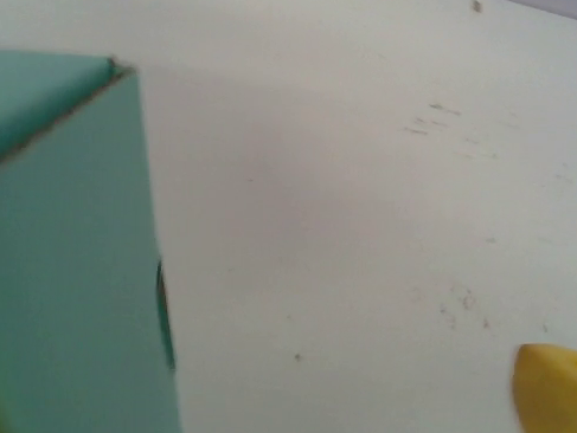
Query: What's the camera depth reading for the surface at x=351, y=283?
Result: Approx. 25.0 cm
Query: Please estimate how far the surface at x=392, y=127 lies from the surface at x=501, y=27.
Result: Approx. 14.9 cm
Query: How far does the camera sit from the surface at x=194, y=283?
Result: Approx. 23.5 cm
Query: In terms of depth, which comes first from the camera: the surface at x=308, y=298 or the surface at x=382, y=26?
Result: The surface at x=308, y=298
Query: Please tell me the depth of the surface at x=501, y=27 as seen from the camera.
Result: Approx. 36.0 cm
